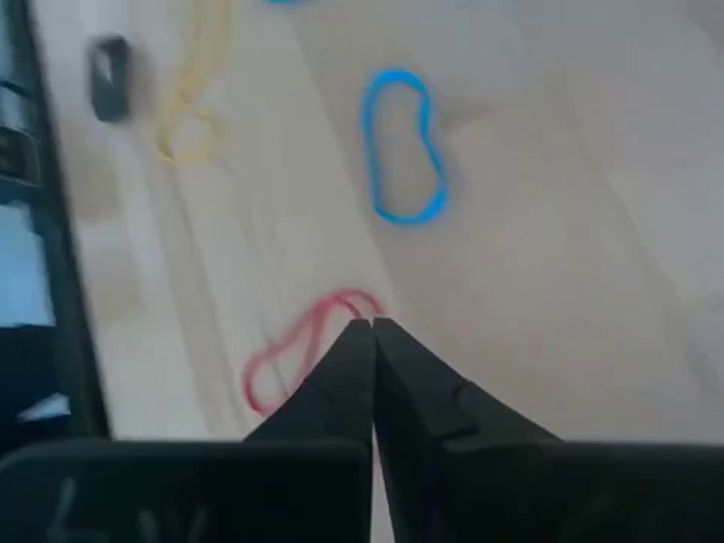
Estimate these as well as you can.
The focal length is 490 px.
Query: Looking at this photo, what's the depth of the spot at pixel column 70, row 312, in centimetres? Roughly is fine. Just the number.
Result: 29
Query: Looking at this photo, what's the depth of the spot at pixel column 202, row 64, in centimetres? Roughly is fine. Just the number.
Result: 28
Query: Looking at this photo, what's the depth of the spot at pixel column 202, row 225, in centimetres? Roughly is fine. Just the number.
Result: 26
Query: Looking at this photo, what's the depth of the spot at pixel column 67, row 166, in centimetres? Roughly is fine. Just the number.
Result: 31
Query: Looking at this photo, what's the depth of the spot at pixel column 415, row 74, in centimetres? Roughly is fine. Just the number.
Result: 22
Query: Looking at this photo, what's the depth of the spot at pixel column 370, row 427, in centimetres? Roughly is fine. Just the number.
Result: 6
